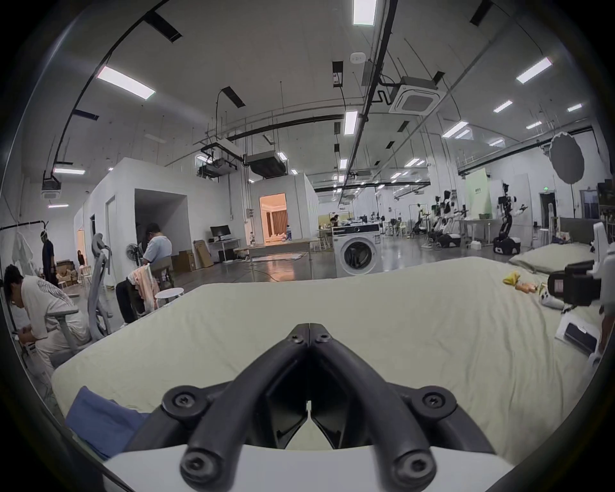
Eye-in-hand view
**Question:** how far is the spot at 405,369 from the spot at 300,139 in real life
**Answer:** 899.6 centimetres

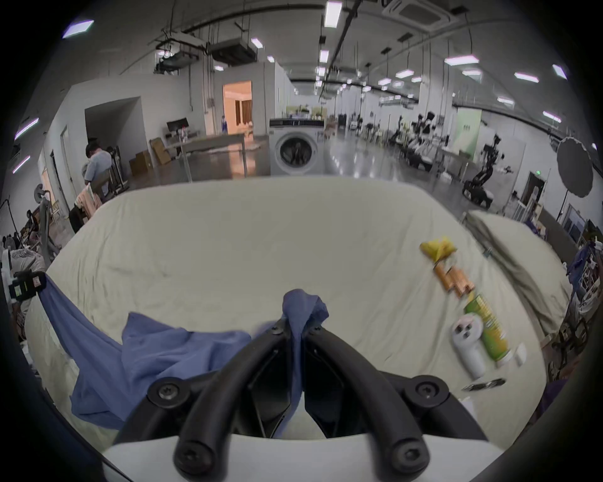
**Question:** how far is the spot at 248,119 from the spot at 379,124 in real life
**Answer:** 528.3 centimetres

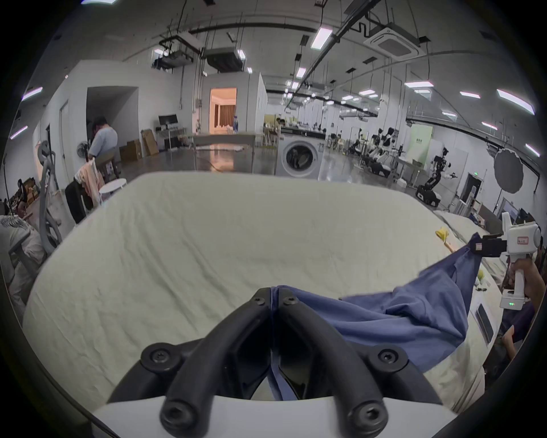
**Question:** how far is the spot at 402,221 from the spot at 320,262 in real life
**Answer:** 55.5 centimetres

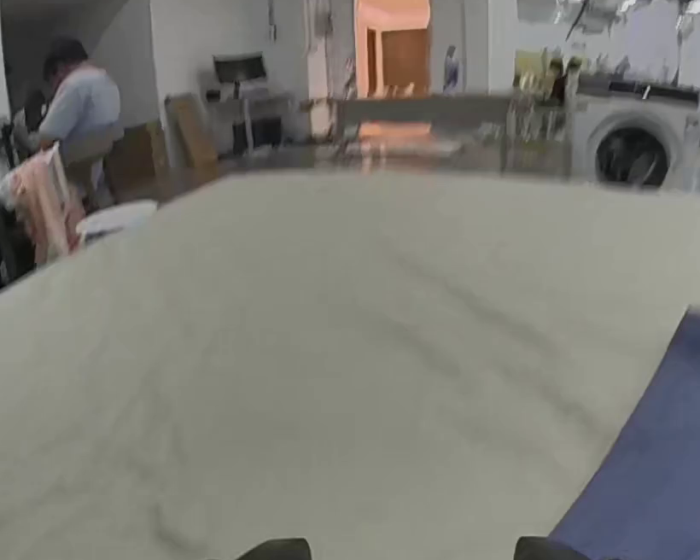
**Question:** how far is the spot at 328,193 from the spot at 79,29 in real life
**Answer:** 600.8 centimetres

